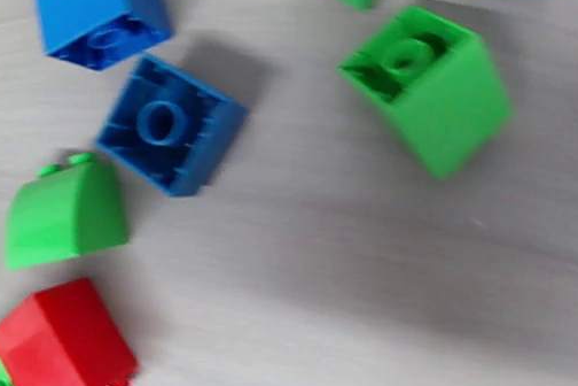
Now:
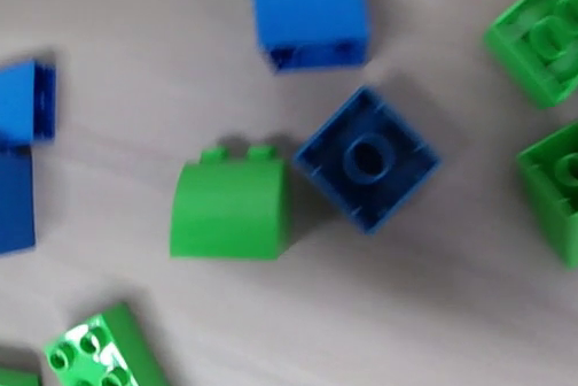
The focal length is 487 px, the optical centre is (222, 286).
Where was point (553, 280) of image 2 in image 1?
[433, 197]
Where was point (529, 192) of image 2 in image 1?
[371, 104]
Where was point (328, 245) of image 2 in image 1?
[170, 218]
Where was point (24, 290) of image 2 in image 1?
out of view
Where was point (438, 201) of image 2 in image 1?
[268, 144]
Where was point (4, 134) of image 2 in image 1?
out of view
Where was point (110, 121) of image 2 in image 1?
out of view
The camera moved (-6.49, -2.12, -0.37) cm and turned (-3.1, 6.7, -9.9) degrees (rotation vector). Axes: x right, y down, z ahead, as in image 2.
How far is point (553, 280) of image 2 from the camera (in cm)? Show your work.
In image 1: (433, 197)
Lens distortion: too large to triangulate
Estimated depth ≈ 13.7 cm
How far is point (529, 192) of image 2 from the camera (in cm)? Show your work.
In image 1: (371, 104)
Lens distortion: too large to triangulate
Estimated depth ≈ 13.3 cm
